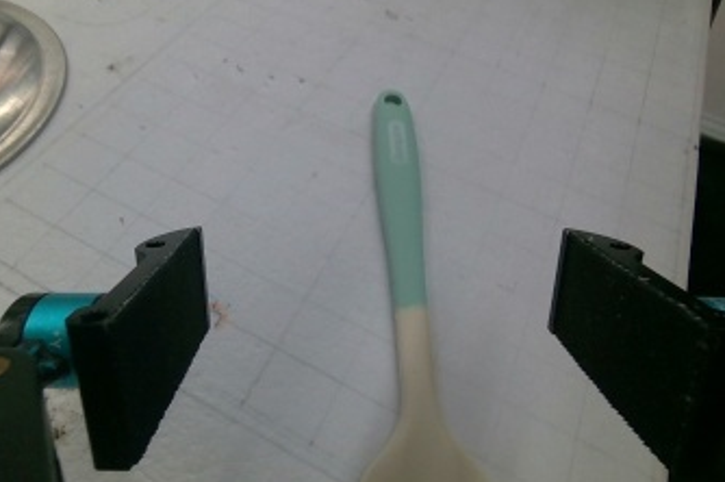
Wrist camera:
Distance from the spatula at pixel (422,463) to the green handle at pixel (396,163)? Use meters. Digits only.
0.11
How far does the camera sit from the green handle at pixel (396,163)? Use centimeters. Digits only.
19
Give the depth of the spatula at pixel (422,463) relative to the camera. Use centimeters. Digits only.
13
